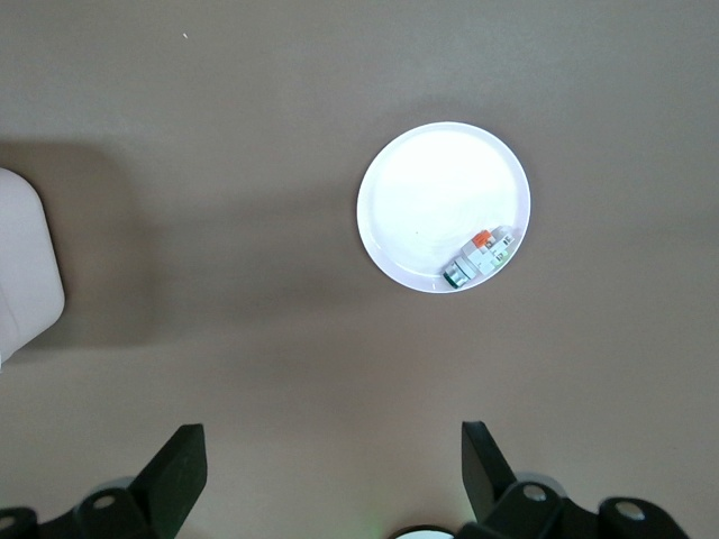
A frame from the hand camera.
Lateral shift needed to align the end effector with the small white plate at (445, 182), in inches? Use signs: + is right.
4.1
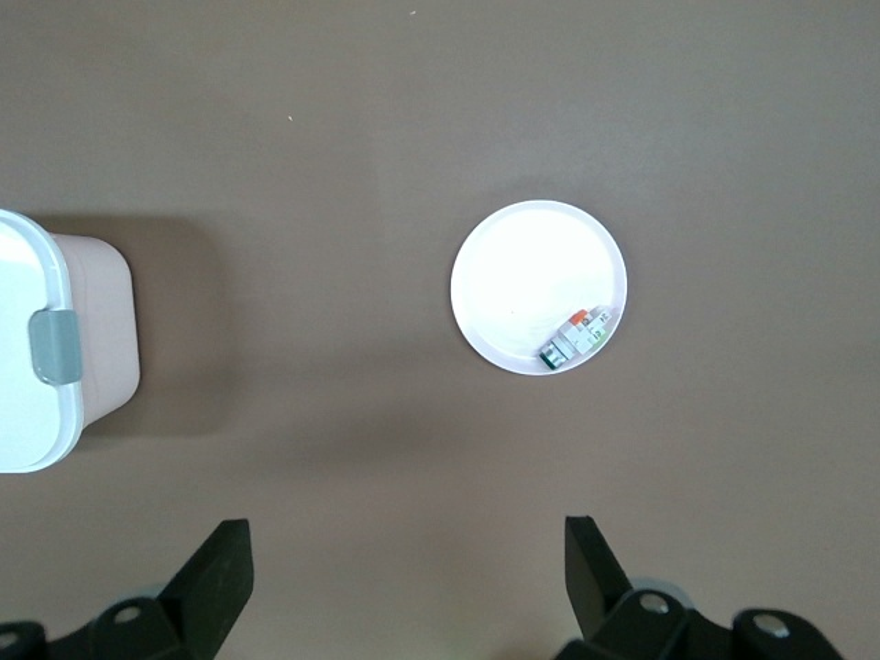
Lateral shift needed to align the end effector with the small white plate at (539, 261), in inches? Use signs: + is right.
4.6
